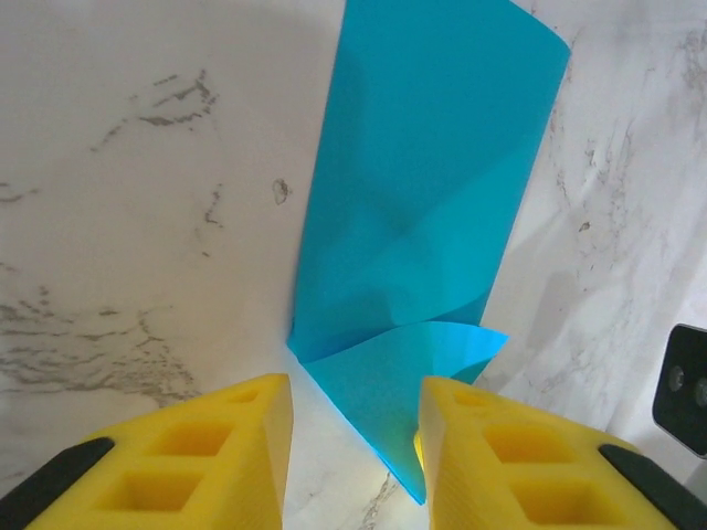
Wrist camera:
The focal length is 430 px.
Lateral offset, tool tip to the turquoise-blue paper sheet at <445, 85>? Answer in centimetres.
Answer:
Lining my fingers up with the turquoise-blue paper sheet at <445, 85> takes a sideways move of 2.3 centimetres to the right.
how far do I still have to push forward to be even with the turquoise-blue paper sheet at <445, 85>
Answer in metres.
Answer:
Looking down the gripper's axis, the fingertips are behind the turquoise-blue paper sheet at <445, 85> by 0.057 metres.
